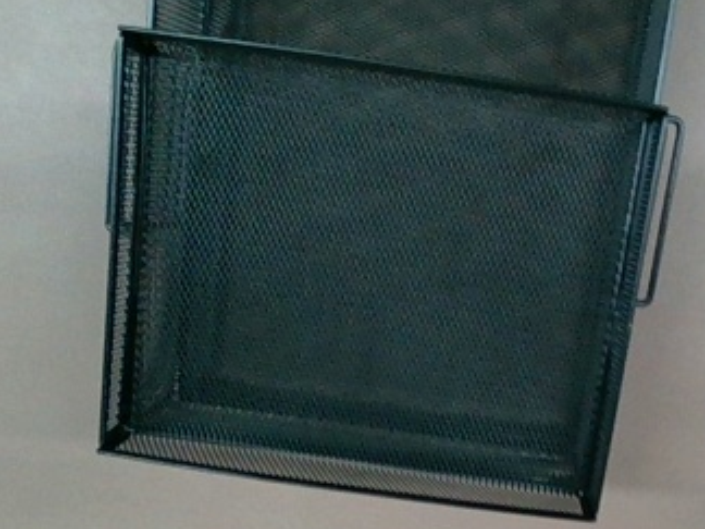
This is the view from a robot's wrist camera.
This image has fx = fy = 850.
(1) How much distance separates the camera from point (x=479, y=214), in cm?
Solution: Approx. 43.8 cm.
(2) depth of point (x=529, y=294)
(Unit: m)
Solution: Approx. 0.454 m.
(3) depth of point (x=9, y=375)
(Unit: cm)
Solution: Approx. 59.7 cm.
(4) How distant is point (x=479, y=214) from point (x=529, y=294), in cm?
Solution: Approx. 5.5 cm.
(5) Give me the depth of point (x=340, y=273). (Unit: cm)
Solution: Approx. 49.6 cm.
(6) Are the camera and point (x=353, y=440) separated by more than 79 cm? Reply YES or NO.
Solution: NO.
